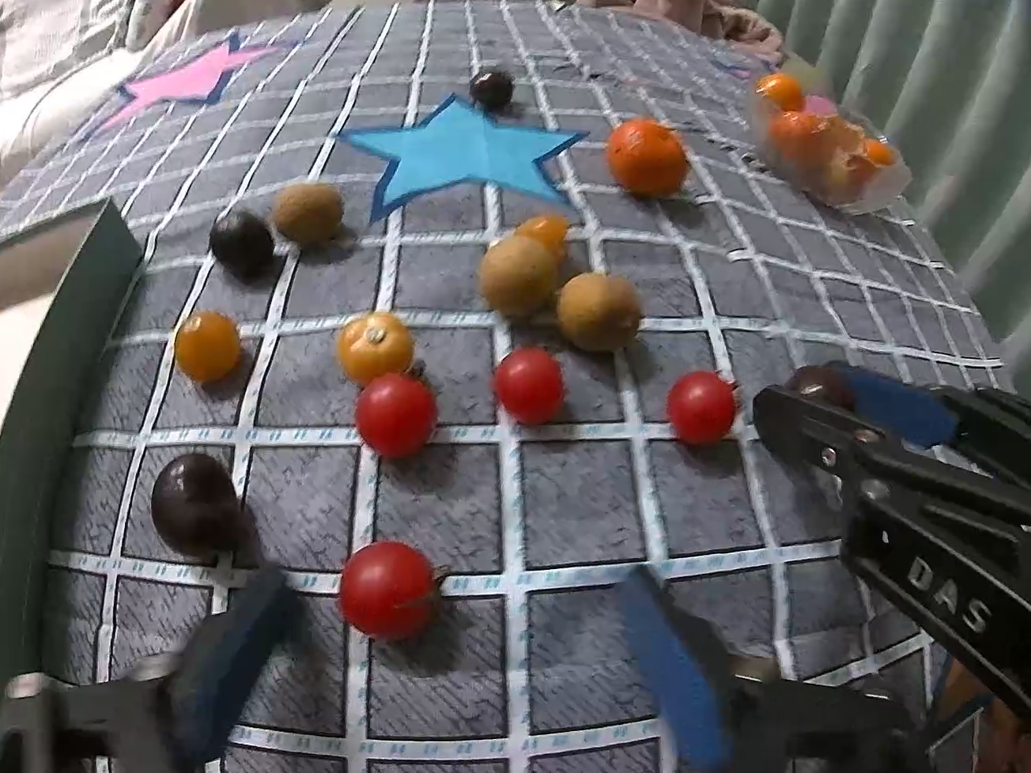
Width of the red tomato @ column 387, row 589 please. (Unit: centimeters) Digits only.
2.2
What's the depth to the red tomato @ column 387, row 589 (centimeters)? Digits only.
10.0
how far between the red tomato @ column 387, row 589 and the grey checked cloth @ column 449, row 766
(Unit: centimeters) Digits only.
4.8
